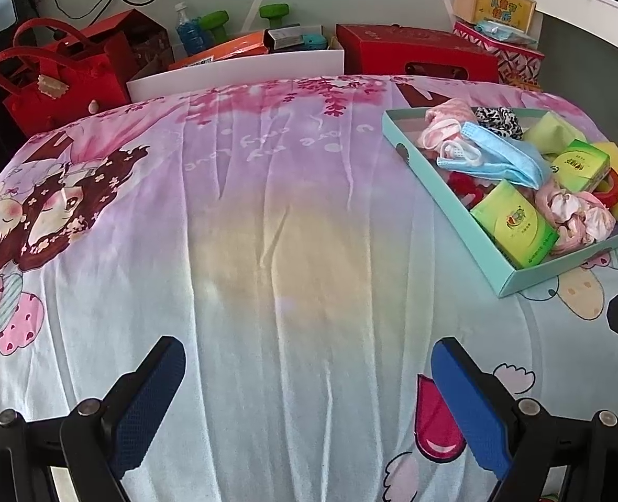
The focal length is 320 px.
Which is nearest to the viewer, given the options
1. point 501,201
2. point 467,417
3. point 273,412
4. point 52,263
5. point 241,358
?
point 467,417

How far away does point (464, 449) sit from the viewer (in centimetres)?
13.2

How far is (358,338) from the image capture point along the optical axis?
18.2 cm

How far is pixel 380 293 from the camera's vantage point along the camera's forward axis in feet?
0.665

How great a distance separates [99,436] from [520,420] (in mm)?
105

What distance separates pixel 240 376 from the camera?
6.62 inches

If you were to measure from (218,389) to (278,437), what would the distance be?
0.142ft

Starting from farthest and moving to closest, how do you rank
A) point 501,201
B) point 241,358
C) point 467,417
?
point 501,201
point 241,358
point 467,417

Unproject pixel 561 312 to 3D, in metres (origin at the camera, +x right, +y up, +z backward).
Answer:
(0.185, -0.044, -0.178)

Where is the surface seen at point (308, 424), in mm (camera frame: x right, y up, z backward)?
(0, -90, -149)

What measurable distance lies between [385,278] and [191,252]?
5.58 inches

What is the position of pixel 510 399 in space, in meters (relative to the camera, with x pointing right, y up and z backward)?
(0.056, -0.041, -0.069)

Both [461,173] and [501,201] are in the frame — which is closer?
[501,201]

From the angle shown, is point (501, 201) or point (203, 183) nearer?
point (501, 201)

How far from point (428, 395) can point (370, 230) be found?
5.10 inches

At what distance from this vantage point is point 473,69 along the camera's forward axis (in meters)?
0.551

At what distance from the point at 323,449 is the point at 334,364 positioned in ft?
0.160

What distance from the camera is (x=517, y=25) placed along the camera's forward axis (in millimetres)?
575

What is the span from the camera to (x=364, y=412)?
0.501ft

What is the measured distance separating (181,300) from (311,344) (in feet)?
0.302

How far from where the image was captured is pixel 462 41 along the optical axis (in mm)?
603

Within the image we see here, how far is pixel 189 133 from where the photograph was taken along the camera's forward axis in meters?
0.362

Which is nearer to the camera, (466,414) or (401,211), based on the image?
(466,414)
